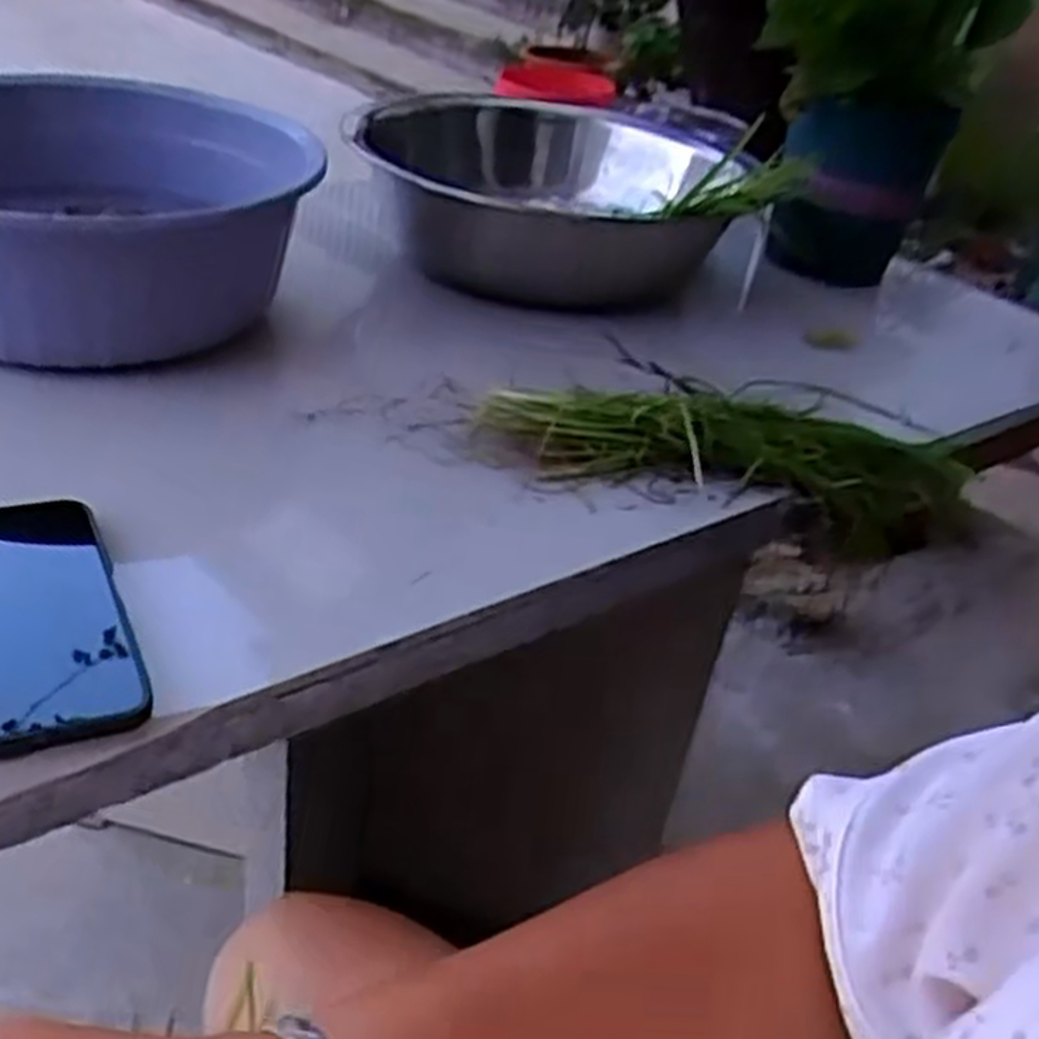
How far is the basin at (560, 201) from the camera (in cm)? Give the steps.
Edge pixels: (372, 176), (732, 220)
True size ≈ 30.5 cm
Apparent size = sqrt((732 - 372)^2 + (220 - 176)^2) = 363 px
Focal length ≈ 1110 px
Depth = focal length * true size / apparent size = 1110 * 30.5 / 363 = 93.3 cm
